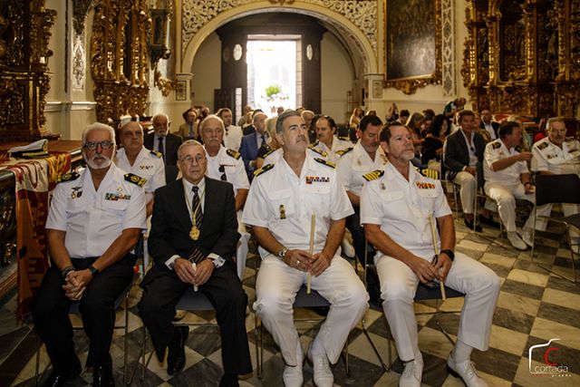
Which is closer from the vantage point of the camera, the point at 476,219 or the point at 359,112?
the point at 476,219

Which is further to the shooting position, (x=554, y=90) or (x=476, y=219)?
(x=554, y=90)

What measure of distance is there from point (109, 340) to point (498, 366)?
2.20 meters

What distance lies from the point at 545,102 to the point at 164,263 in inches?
298

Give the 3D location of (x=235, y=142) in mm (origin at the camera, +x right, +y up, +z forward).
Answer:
(-866, 802, 7211)

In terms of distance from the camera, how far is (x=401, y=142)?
284 centimetres

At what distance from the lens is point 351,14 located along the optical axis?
13789mm

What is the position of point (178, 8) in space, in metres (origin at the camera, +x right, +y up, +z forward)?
(-3.21, 5.30, 13.09)

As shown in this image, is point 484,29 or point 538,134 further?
point 484,29

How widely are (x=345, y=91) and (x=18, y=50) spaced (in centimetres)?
1560

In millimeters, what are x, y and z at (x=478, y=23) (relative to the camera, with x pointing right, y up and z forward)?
(3894, 3528, 9453)

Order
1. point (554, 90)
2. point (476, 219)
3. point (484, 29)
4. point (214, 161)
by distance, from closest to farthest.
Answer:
point (214, 161)
point (476, 219)
point (554, 90)
point (484, 29)

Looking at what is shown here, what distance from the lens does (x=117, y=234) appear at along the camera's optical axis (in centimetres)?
274

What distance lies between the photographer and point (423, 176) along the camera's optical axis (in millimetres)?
2936

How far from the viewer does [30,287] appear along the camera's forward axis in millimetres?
3117

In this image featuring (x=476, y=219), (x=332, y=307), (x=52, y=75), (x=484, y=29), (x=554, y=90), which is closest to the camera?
(x=332, y=307)

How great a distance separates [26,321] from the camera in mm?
3264

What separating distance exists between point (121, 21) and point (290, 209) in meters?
5.13

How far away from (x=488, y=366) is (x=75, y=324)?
8.96ft

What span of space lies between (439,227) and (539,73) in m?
6.27

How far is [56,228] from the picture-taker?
2652 mm

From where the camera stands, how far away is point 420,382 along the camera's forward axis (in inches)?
97.7

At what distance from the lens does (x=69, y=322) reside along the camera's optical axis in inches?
95.5
